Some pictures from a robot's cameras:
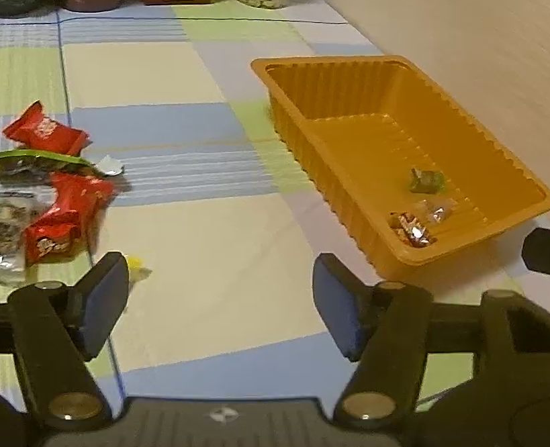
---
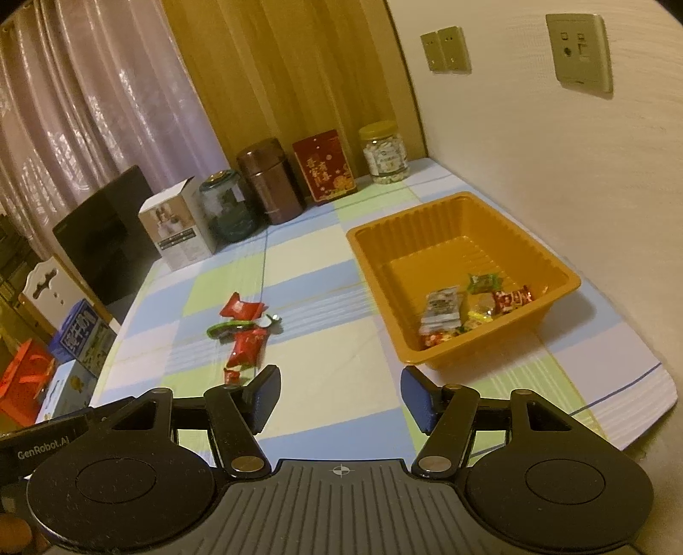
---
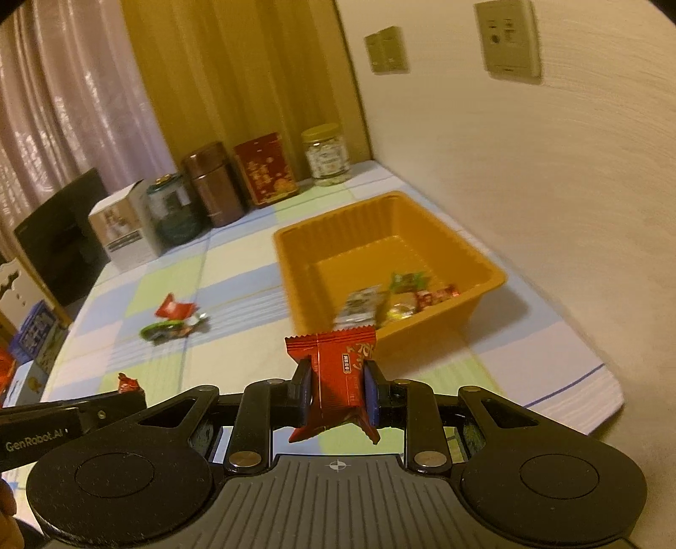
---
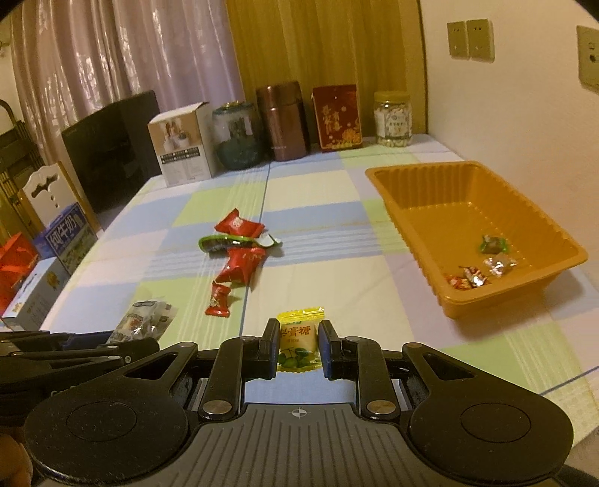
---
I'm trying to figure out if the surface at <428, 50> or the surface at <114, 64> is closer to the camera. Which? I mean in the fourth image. Closer: the surface at <428, 50>
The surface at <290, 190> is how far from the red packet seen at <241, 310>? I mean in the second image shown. Around 35.2 centimetres, point to point.
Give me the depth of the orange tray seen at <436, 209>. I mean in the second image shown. Somewhere near 47.2 centimetres.
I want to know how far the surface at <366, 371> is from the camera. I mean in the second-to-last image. About 12.7 centimetres from the camera.
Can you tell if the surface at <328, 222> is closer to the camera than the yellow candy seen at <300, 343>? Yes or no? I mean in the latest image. No.
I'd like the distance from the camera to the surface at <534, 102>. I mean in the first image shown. The depth is 50.7 centimetres.
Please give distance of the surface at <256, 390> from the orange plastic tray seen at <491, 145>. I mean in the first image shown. Roughly 33.7 centimetres.
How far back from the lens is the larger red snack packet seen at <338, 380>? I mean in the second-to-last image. Approximately 13.2 centimetres.
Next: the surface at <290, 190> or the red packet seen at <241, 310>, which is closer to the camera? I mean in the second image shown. The red packet seen at <241, 310> is nearer the lens.
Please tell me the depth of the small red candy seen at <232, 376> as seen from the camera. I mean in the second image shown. Somewhere near 39.8 centimetres.
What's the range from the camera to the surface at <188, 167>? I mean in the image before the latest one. That's 63.7 centimetres.
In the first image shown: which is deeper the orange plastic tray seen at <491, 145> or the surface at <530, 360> I'd go with the orange plastic tray seen at <491, 145>.
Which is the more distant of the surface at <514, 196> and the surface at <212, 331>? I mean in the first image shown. My answer is the surface at <514, 196>.
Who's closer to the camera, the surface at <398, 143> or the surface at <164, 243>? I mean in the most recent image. The surface at <164, 243> is nearer.
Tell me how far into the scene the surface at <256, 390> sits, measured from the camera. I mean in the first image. Roughly 31.5 centimetres.
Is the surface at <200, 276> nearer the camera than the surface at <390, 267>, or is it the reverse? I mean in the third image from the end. Going with the surface at <390, 267>.
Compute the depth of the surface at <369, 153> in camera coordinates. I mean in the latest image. I'd estimate 62.9 centimetres.
